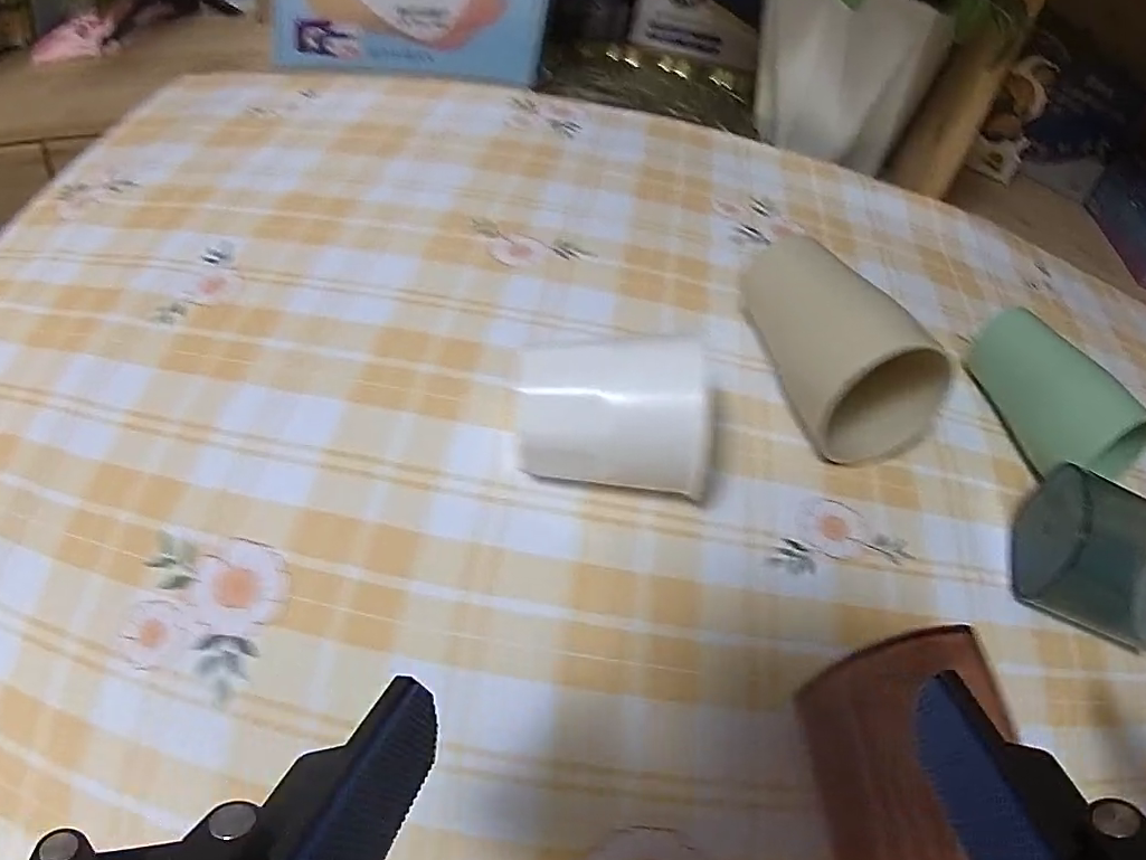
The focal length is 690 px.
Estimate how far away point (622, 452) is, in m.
0.241
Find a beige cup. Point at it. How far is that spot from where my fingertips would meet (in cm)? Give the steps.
Where the fingertips would meet: at (670, 671), depth: about 13.1 cm
Beige cup: at (845, 353), depth: about 27.2 cm
Forward = object depth - fingertip depth = 27.2 - 13.1 = 14.1 cm
Right of the fingertips: about 7.1 cm
Down from the fingertips: about -9.1 cm
Straight-line distance = sqrt(forward^2 + right^2 + down^2) = sqrt(14.1^2 + 7.1^2 + (-9.1)^2) = 18.2 cm
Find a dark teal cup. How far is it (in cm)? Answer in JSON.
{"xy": [1108, 560], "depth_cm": 25.0}
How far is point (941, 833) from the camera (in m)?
0.164
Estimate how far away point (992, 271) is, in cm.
48.9
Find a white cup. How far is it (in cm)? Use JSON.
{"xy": [616, 415], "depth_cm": 23.5}
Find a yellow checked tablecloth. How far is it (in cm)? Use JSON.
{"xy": [253, 376], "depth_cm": 26.2}
